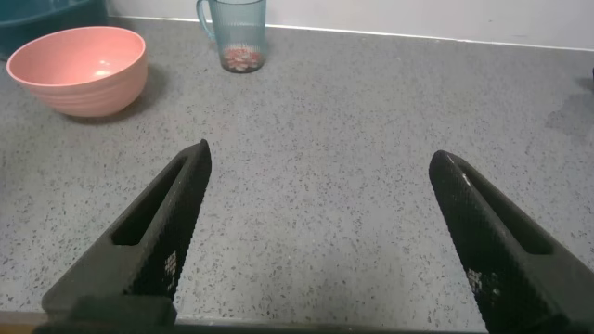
Input: Which object, pixel (552, 319) or pixel (120, 199), has more distance to the camera?
A. pixel (120, 199) B. pixel (552, 319)
Output: A
Input: is pixel (179, 37) behind pixel (48, 86) depth-wise
A. Yes B. No
Output: A
Input: How far apart are pixel (231, 275) and pixel (552, 319) in real space, point to point?
A. 23.0 cm B. 43.8 cm
Output: A
Input: Tell me the distance between the camera and pixel (76, 177).
A. 16.3 cm B. 32.2 cm
Output: B
Input: Range to pixel (231, 275)?
A. 18.3 cm B. 25.7 cm
Output: B
